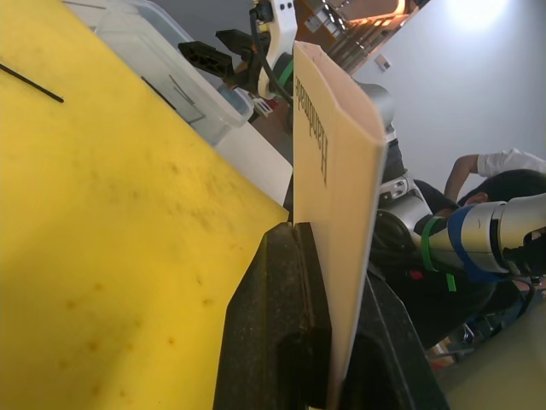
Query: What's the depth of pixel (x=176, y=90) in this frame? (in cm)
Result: 44.6 centimetres
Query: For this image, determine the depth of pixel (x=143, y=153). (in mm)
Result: 303 millimetres
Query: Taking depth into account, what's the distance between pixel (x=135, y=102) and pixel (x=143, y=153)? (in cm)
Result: 8.0 centimetres
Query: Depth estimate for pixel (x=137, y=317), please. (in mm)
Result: 198 millimetres
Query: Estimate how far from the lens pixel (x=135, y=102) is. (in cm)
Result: 35.0 centimetres
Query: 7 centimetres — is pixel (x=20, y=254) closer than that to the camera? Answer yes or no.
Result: No
